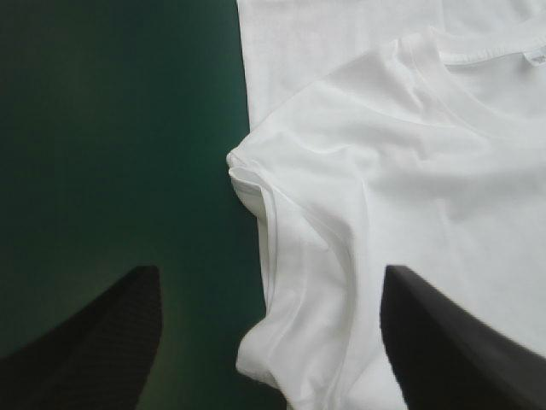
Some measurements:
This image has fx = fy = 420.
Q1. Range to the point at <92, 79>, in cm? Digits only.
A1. 35.3

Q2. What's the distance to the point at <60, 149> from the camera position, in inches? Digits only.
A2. 13.6

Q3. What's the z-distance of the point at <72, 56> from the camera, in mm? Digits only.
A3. 358

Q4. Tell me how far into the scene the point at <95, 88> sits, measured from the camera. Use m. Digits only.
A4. 0.352

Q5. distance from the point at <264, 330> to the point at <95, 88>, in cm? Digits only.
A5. 23.6

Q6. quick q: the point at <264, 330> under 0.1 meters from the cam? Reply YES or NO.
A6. NO

